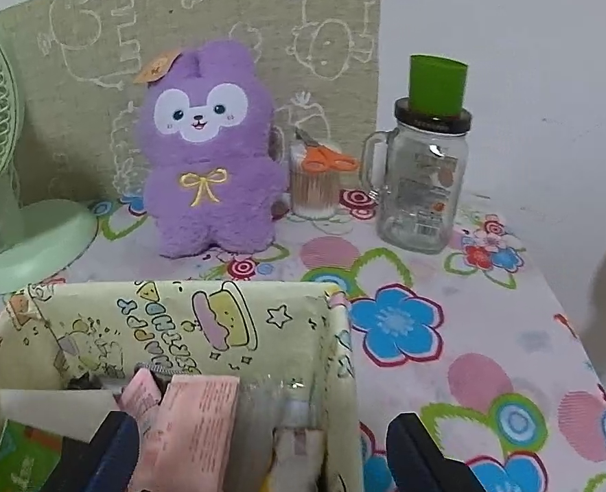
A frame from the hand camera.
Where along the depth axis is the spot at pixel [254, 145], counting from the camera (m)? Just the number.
0.397
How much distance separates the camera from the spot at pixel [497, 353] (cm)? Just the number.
31.2
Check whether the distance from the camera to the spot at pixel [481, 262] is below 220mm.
No
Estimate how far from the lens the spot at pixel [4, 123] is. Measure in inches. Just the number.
10.8
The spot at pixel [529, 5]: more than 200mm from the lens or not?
Yes
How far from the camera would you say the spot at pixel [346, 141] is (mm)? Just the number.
502
